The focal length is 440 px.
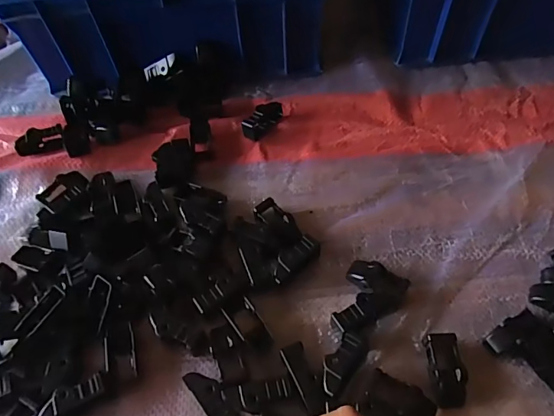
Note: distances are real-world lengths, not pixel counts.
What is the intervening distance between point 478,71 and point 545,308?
0.936ft

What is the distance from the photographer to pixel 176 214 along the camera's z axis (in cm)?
39.9

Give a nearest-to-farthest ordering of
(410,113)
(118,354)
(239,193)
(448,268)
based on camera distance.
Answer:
(118,354)
(448,268)
(239,193)
(410,113)

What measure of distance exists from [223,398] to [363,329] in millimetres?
117

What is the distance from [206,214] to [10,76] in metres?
0.36

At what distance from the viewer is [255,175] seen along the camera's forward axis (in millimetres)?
439

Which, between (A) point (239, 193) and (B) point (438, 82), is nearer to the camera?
(A) point (239, 193)

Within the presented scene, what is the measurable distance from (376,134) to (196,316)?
262 mm

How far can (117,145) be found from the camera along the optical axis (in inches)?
18.04

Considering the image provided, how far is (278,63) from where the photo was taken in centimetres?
50.8

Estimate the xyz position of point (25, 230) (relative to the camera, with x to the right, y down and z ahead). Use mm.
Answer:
(-236, 21, 410)

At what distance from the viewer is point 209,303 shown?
0.35m

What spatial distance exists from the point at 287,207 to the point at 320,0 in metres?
0.22

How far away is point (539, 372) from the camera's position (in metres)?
0.32

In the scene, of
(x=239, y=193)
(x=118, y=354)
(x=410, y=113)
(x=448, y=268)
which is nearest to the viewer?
(x=118, y=354)

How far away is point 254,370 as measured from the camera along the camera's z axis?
0.34m

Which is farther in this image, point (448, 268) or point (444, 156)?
point (444, 156)

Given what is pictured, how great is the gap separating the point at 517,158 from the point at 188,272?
332mm

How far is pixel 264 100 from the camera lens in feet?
1.65

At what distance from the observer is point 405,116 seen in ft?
1.57

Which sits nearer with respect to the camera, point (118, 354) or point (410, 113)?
point (118, 354)

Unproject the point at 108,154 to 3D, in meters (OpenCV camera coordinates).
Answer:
(-0.177, -0.056, 0.457)

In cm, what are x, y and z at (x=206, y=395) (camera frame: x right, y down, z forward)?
(-4.9, 13.1, 30.5)
